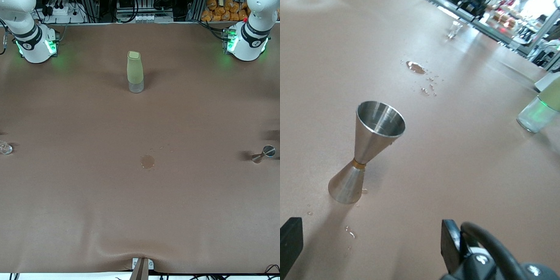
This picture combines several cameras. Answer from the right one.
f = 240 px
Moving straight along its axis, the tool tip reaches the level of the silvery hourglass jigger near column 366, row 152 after 6.2 centimeters.
